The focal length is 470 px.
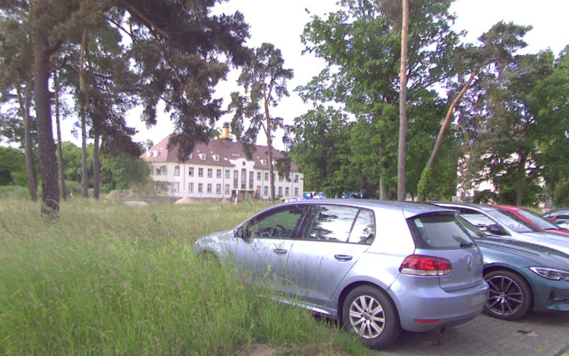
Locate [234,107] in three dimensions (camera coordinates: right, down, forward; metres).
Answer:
(-6.70, -8.91, 62.15)

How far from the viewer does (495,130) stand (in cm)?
5271

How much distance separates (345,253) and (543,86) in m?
61.8

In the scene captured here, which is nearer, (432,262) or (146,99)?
(432,262)

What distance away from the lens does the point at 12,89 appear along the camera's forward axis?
24.2 ft

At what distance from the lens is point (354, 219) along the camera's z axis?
17.5 feet

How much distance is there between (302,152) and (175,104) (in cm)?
6823

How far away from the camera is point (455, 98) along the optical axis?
5317 cm

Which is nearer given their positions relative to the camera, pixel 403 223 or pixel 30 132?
pixel 403 223

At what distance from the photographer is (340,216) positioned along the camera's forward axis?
552cm

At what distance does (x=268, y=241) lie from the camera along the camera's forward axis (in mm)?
5446

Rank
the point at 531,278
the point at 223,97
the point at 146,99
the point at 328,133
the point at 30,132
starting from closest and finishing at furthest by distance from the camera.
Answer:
the point at 531,278, the point at 223,97, the point at 146,99, the point at 30,132, the point at 328,133

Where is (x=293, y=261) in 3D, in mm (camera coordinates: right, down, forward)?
(96, 945, 5547)

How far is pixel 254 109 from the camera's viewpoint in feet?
217

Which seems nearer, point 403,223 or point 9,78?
point 403,223

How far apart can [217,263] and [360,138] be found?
5348cm

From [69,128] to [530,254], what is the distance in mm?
10346

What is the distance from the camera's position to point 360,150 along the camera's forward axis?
189ft

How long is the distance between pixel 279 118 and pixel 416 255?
198 feet

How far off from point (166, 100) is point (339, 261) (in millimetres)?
7008

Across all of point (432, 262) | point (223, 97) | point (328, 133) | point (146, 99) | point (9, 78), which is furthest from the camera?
point (328, 133)

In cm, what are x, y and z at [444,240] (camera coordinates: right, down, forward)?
(156, 60, 485)

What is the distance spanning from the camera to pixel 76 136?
11.6 m
